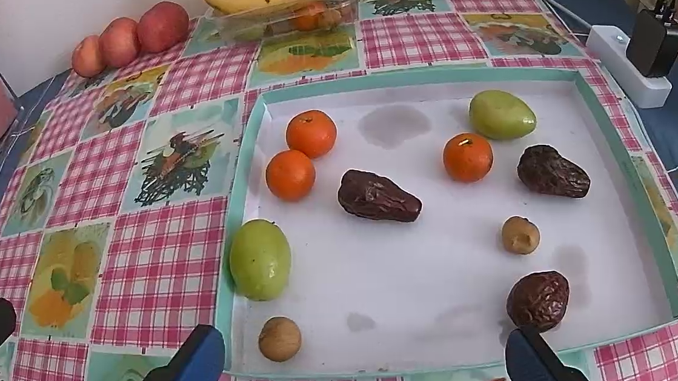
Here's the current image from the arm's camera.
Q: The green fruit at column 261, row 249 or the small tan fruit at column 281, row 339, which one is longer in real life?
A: green fruit
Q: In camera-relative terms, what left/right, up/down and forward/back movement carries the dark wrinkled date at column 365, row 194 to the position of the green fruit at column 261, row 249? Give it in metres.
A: 0.058 left; 0.031 down; 0.015 back
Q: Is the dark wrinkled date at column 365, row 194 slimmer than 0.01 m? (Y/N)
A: N
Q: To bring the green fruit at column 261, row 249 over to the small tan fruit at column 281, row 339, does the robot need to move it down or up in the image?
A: down
